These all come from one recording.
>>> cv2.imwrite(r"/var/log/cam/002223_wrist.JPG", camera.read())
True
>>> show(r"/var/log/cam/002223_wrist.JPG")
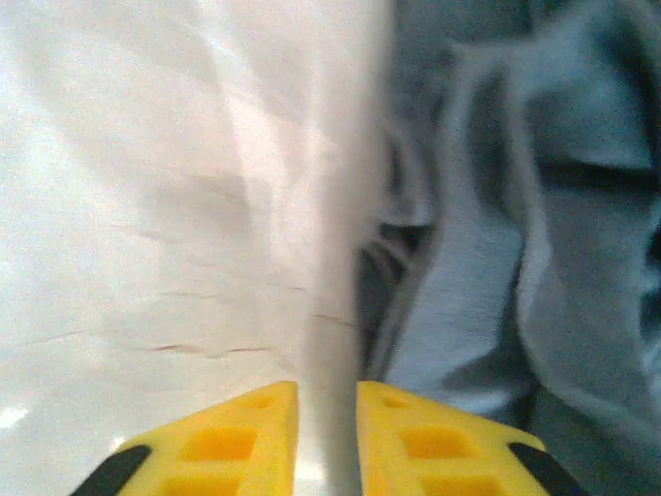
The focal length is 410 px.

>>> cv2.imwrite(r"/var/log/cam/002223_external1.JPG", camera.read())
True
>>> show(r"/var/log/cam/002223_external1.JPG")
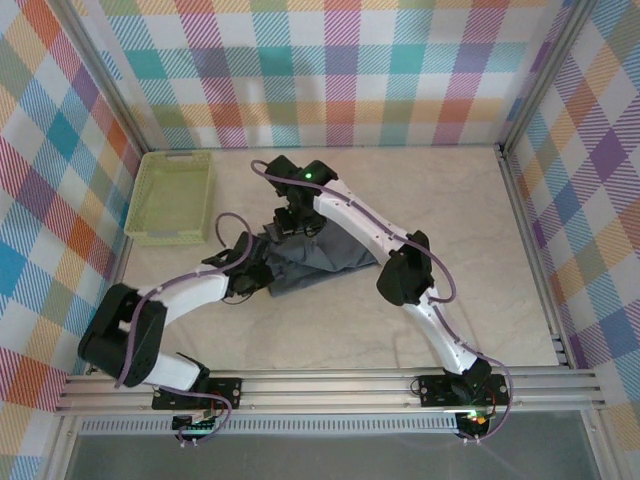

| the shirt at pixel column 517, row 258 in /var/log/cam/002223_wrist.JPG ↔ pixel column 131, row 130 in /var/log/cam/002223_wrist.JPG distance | 9 cm |
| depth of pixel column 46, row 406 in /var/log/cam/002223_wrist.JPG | 9 cm |
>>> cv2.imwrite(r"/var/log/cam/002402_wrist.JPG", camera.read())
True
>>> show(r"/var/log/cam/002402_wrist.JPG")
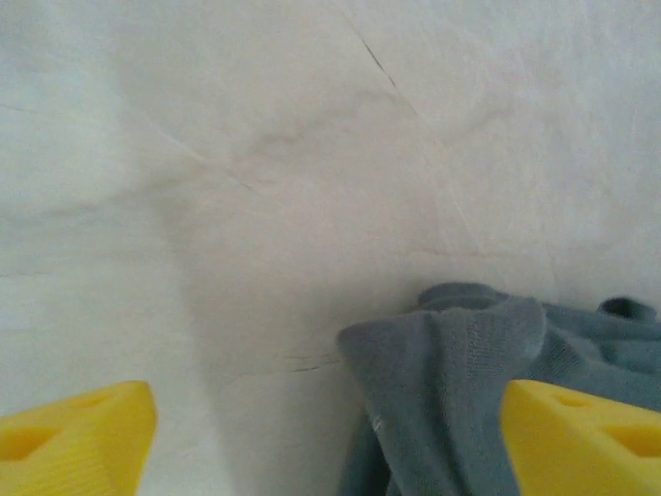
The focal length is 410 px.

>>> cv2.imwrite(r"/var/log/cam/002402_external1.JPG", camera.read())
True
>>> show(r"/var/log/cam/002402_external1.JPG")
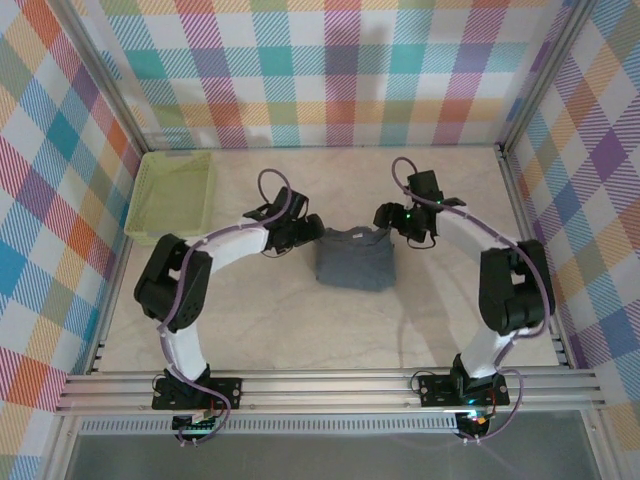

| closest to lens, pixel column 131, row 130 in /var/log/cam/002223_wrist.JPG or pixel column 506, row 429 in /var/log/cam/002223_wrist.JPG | pixel column 506, row 429 in /var/log/cam/002223_wrist.JPG |
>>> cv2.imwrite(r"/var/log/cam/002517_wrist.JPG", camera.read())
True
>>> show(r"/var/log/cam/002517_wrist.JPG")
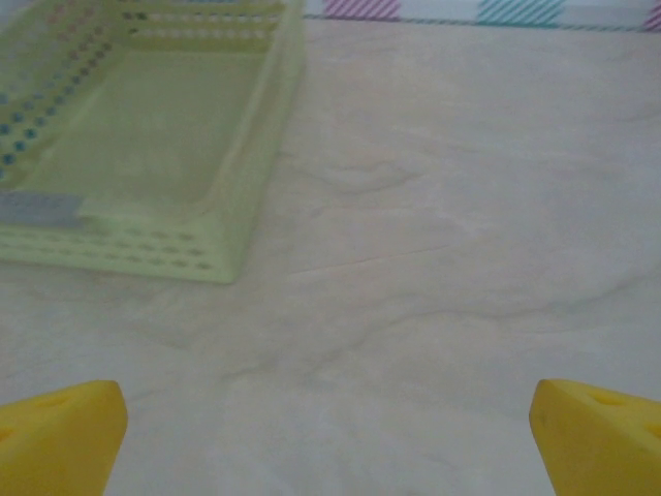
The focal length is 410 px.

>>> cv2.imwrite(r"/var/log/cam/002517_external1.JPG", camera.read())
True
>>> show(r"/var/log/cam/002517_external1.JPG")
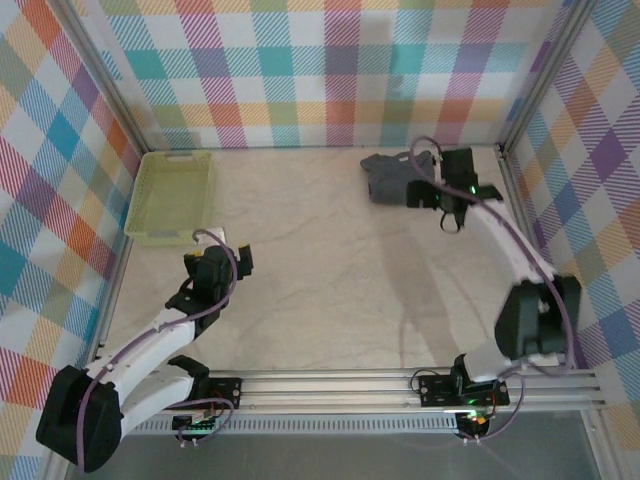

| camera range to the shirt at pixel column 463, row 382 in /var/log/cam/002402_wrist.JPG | 12 cm |
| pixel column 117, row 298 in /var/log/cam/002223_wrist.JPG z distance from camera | 10 cm |
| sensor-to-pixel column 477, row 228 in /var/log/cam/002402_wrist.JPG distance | 17 cm |
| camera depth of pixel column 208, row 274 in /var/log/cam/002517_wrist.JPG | 25 cm |
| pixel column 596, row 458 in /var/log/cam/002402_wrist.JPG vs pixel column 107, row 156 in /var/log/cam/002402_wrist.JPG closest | pixel column 596, row 458 in /var/log/cam/002402_wrist.JPG |
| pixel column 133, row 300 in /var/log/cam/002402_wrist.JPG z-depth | 12 cm |
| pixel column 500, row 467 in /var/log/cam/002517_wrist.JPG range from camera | 19 cm |
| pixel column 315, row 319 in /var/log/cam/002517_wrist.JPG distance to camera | 24 cm |
